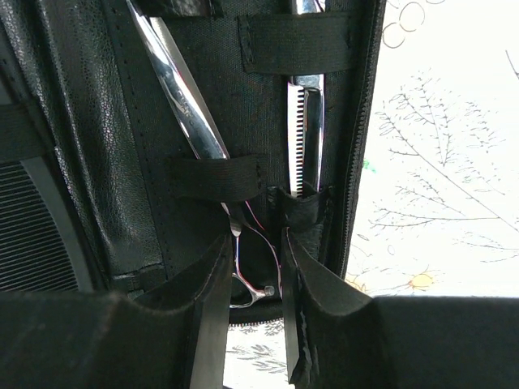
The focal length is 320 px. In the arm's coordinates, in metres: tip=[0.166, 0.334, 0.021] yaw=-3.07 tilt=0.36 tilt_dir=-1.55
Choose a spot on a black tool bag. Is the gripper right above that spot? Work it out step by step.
Black tool bag: at (112, 211)
Where the gripper would land: (256, 239)
Offset right in the picture ≈ -0.061 m
Offset up in the picture ≈ 0.019 m
Picture right, in the arm's axes = (cos(yaw), sin(yaw)) = (cos(-3.07), sin(-3.07)) = (-0.997, -0.072)
Picture up, in the arm's axes = (-sin(yaw), cos(yaw)) = (0.072, -0.997)
Move = offset right * picture right + offset up * picture up = -0.061 * (-0.997, -0.072) + 0.019 * (0.072, -0.997) = (0.062, -0.015) m
New position = tip + move = (0.166, 0.334) + (0.062, -0.015) = (0.228, 0.319) m
Length of the move = sqrt(0.062^2 + (-0.015)^2) = 0.064 m
Lined up (within 0.02 m)? 0.064 >= 0.02, so no
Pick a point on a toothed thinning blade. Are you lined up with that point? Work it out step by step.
Toothed thinning blade: at (296, 92)
Where the gripper would land: (256, 239)
Offset right in the picture ≈ 0.015 m
Offset up in the picture ≈ 0.066 m
Picture right, in the arm's axes = (cos(yaw), sin(yaw)) = (cos(-3.07), sin(-3.07)) = (-0.997, -0.072)
Picture up, in the arm's axes = (-sin(yaw), cos(yaw)) = (0.072, -0.997)
Move = offset right * picture right + offset up * picture up = 0.015 * (-0.997, -0.072) + 0.066 * (0.072, -0.997) = (-0.010, -0.067) m
New position = tip + move = (0.166, 0.334) + (-0.010, -0.067) = (0.156, 0.267) m
Length of the move = sqrt((-0.010)^2 + (-0.067)^2) = 0.068 m
Lined up (within 0.02 m)? 0.068 >= 0.02, so no
